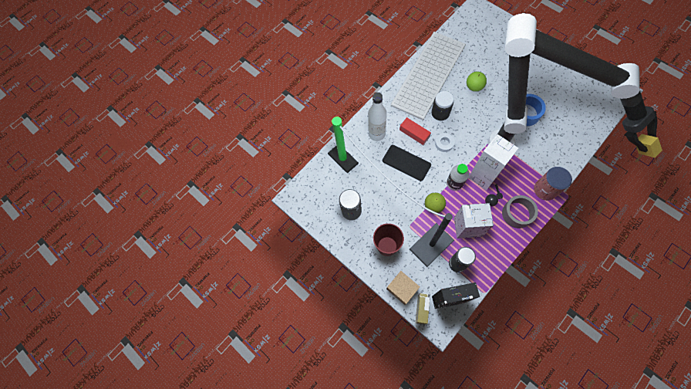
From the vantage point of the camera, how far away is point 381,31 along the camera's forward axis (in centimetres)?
256.2

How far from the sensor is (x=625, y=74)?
1.042 metres

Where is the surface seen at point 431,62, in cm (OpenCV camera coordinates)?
(31.5, -48.2, 148.8)

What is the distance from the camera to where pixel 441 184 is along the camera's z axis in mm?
1345

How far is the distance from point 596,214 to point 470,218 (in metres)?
1.306

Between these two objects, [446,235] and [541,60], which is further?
[541,60]

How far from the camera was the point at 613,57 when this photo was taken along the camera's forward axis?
7.833 feet

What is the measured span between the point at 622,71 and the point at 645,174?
1.414 meters

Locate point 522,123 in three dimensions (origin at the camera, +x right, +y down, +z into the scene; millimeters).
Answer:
(518, -206, 1187)

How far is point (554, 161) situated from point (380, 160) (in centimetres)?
57.6

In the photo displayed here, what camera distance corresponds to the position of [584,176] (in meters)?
2.155

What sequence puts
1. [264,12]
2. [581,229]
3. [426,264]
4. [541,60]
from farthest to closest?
1. [264,12]
2. [581,229]
3. [541,60]
4. [426,264]

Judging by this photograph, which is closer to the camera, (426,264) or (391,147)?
(426,264)

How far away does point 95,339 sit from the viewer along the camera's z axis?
2.035 m

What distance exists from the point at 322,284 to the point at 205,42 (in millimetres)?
1734

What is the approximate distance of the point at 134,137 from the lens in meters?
2.418

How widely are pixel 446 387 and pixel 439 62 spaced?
4.676 ft

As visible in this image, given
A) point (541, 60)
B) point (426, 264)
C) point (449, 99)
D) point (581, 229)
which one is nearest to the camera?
point (426, 264)

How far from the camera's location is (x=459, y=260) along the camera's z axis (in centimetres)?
112.7

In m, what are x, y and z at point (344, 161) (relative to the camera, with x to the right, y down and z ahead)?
(-0.004, -0.111, 1.379)

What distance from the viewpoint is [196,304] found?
6.765ft

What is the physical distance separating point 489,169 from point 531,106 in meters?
0.385

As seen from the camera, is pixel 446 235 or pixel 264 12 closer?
pixel 446 235
